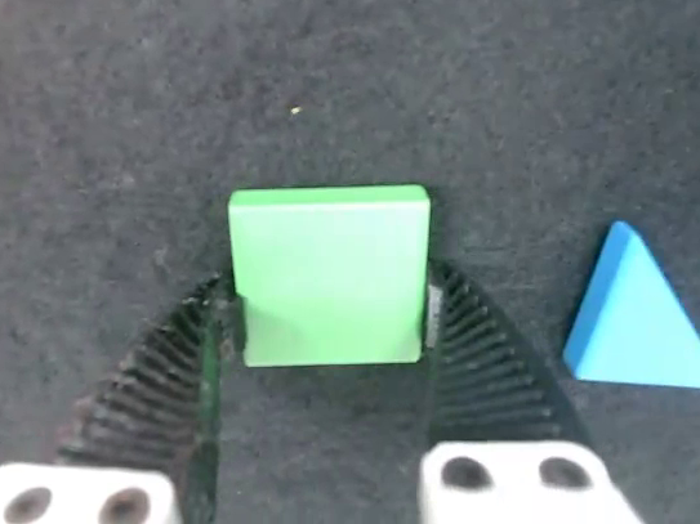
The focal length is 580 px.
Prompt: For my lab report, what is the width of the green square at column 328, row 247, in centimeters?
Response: About 3.6 centimeters

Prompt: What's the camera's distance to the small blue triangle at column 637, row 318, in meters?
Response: About 0.121 meters

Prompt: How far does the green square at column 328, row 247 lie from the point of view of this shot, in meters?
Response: About 0.105 meters

